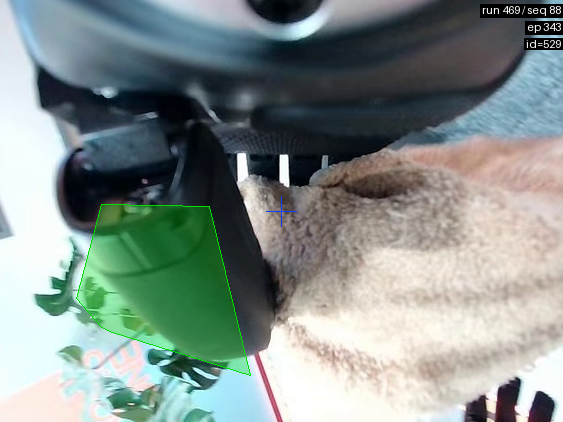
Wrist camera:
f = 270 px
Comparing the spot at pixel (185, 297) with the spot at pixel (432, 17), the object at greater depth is the spot at pixel (185, 297).
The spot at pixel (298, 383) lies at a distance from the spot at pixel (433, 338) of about 1.9 inches.
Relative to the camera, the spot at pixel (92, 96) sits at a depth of 2.1 inches.
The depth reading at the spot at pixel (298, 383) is 3.7 inches.
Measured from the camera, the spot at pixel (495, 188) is 3.3 inches away.
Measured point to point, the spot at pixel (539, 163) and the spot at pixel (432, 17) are 3.8 inches apart.
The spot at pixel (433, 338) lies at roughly 3.3 inches from the camera.
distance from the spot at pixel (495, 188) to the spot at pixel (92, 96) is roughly 4.2 inches
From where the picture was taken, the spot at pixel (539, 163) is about 4.0 inches away.
